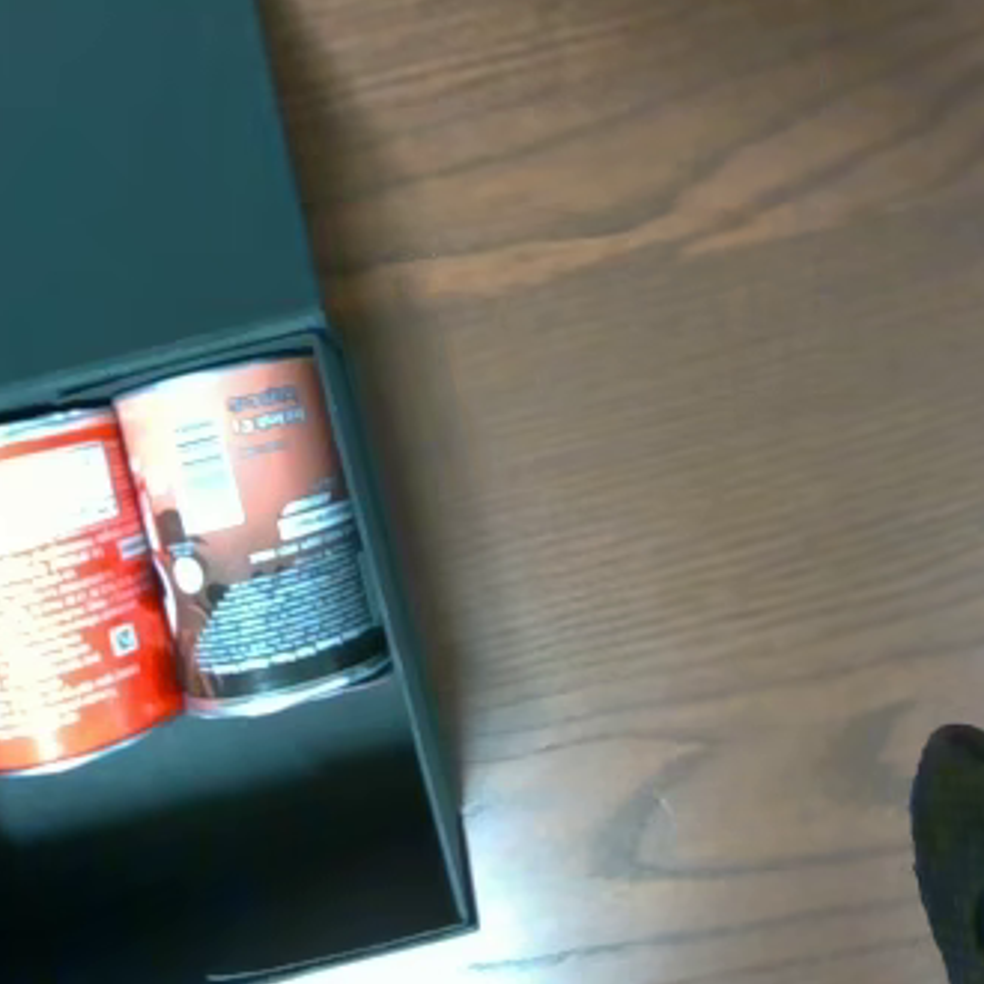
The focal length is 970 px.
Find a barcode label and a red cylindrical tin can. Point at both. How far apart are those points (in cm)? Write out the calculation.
Barcode label: at (210, 493), depth ≈ 28.1 cm
Red cylindrical tin can: at (16, 493), depth ≈ 28.1 cm
Gap across the image ≈ 5.7 cm
Depth gap = 28.1 - 28.1 = 0.0 cm
Straight-line distance = sqrt(gap across the image^2 + depth gap^2) = sqrt(5.7^2 + 0.0^2) = 5.7 cm
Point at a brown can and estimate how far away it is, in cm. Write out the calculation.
Position in the image: (231, 427)
Opposite edges: (213, 372), (293, 702)
Size in pixels = sqrt((293 - 213)^2 + (702 - 372)^2) = 340 px
True size ≈ 9.9 cm
Depth = focal length * true size / size in pixels = 970 * 9.9 / 340 = 28.2 cm
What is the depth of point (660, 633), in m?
0.358
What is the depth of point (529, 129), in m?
0.350
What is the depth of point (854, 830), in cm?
36.3
